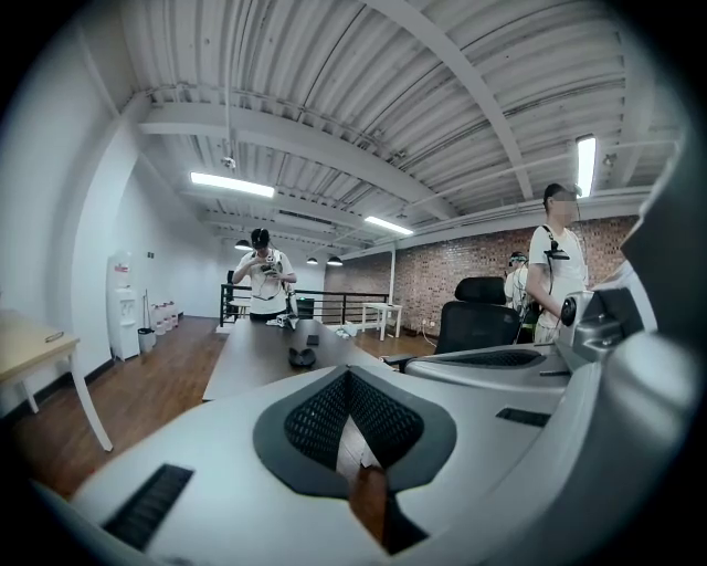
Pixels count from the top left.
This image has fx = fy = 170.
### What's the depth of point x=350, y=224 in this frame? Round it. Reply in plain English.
Point x=350, y=224 has a depth from the camera of 411 cm.

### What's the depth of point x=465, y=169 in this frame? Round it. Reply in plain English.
Point x=465, y=169 has a depth from the camera of 199 cm.

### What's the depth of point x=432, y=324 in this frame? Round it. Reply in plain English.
Point x=432, y=324 has a depth from the camera of 376 cm.

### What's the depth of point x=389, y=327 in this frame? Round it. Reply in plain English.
Point x=389, y=327 has a depth from the camera of 452 cm.

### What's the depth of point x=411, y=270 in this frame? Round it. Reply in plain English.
Point x=411, y=270 has a depth from the camera of 448 cm.

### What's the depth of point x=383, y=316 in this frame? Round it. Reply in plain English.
Point x=383, y=316 has a depth from the camera of 359 cm.

